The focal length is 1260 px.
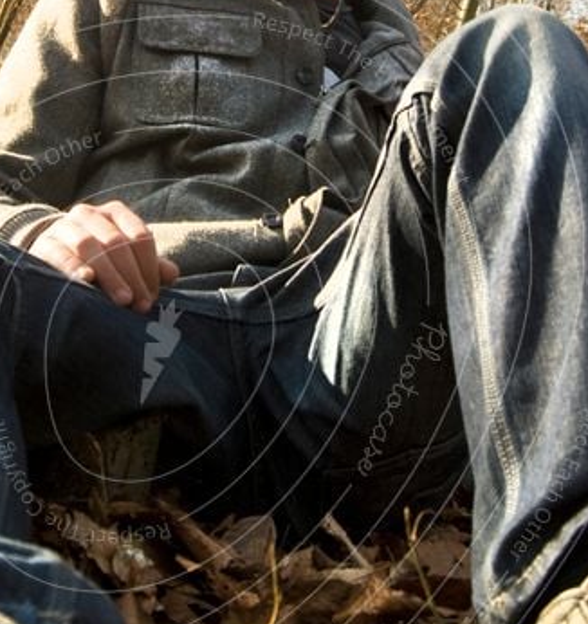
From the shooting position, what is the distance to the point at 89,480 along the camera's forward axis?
1728 millimetres

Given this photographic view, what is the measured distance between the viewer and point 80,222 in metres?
1.63

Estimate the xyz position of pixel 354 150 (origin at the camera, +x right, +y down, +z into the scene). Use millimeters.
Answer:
(96, -263, 2117)

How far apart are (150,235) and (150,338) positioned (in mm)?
135

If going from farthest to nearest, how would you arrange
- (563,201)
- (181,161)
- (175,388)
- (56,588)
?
(181,161)
(175,388)
(563,201)
(56,588)

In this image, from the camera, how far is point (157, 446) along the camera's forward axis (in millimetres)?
1731

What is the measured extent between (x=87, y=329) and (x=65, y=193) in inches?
20.2

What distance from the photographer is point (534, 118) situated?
1421mm

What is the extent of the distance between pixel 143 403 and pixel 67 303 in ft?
0.58

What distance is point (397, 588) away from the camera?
171 centimetres

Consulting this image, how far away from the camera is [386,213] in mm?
1587

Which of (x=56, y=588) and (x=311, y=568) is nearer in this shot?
(x=56, y=588)

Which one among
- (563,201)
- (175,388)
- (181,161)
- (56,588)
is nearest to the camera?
(56,588)

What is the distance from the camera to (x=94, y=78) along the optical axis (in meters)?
2.12

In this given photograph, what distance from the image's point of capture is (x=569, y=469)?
1.25 meters

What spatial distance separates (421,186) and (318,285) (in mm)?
296

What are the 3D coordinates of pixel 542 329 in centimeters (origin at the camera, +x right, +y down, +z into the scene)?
(25, 2, 135)

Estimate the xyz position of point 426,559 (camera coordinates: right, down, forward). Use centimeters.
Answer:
(18, 35, 178)

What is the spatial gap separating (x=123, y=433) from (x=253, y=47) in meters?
0.82

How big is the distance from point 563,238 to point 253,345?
53 cm

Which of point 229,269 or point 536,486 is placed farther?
point 229,269

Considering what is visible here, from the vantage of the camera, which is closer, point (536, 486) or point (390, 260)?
point (536, 486)

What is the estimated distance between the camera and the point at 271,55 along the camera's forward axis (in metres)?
2.22
